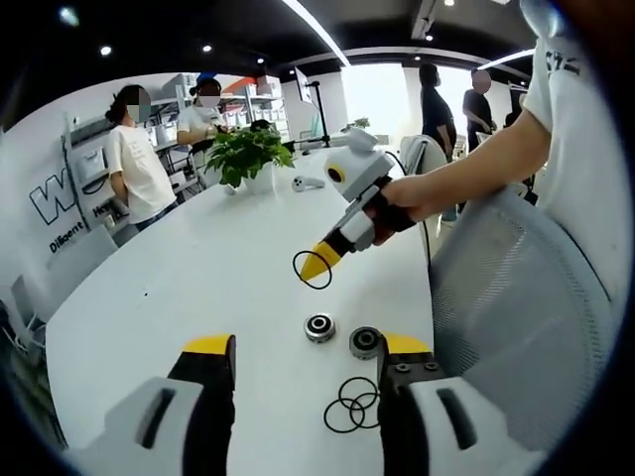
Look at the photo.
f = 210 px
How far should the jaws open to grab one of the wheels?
One of the wheels measures 4.1cm across.
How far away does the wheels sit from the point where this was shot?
The depth of the wheels is 25.6cm.
